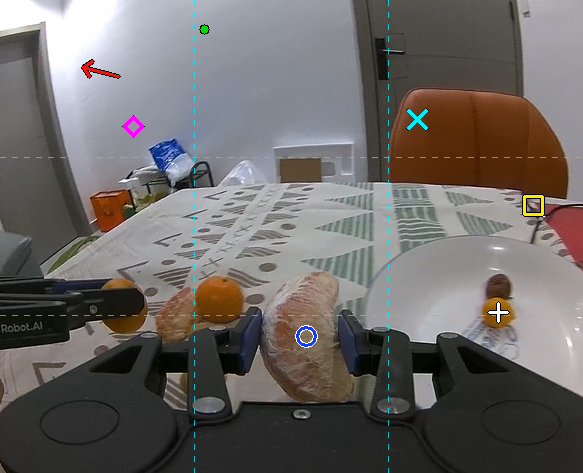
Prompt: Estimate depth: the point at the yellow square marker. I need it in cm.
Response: 35.1

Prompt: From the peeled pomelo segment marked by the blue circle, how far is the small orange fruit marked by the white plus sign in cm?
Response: 16.8

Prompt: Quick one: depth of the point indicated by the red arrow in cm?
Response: 186.4

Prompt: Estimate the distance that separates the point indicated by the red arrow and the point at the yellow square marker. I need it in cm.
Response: 286.5

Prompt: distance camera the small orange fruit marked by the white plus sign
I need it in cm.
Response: 19.1

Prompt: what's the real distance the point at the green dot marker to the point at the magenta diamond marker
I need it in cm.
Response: 88.2

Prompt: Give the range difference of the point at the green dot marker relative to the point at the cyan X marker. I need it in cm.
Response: 89.9

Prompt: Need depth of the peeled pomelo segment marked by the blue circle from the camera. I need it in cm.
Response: 11.3

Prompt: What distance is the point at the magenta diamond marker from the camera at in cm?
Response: 198.9

